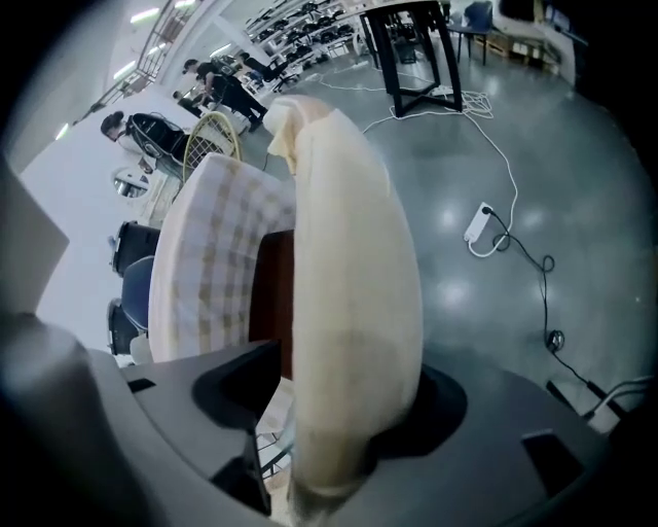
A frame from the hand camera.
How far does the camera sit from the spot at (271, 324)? It's about 38.1 cm away.
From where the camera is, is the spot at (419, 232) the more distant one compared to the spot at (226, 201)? yes
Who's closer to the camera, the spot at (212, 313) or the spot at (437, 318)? Should be the spot at (212, 313).
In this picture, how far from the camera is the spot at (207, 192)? Somewhere near 25.8 cm.
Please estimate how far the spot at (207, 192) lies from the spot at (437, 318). Straight line: 80.4 cm.
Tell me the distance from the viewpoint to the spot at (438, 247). Around 55.8 cm.
